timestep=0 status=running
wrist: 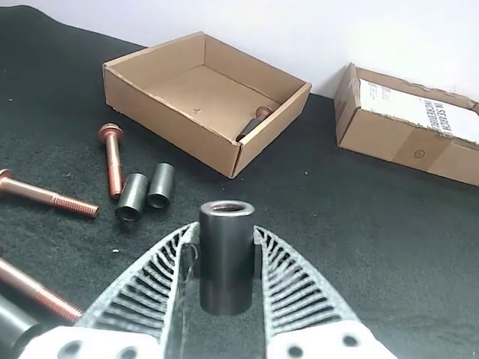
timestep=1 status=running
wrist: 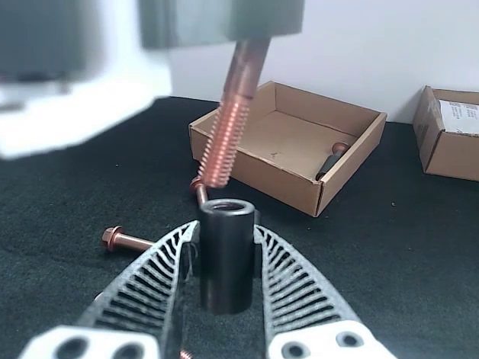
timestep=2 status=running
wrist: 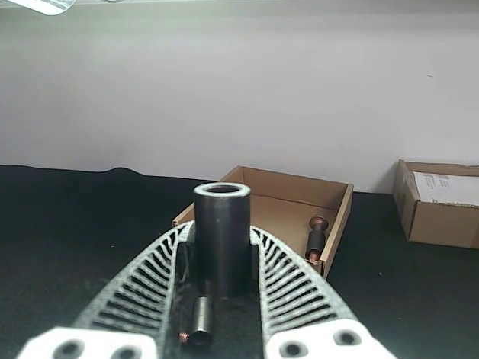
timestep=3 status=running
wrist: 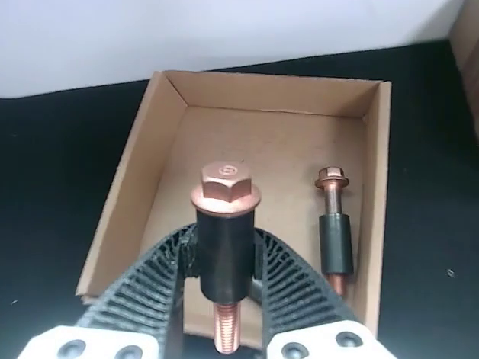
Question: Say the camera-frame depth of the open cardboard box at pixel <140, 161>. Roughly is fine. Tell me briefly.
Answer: Approximately 243mm.

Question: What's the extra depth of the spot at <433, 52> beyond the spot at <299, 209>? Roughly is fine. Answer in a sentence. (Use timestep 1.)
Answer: The spot at <433, 52> is 81mm farther back.

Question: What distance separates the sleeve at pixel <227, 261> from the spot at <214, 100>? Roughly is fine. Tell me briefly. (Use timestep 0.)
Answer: Straight line: 290mm.

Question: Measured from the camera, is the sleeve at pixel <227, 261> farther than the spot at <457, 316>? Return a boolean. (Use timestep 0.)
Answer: false

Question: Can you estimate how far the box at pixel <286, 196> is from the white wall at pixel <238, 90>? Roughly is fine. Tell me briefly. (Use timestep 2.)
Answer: 155mm or so.

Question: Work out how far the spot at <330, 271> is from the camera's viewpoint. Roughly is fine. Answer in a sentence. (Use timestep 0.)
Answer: The spot at <330, 271> sits about 257mm away.

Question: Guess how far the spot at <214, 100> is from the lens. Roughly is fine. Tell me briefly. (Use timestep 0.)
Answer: Maybe 382mm.

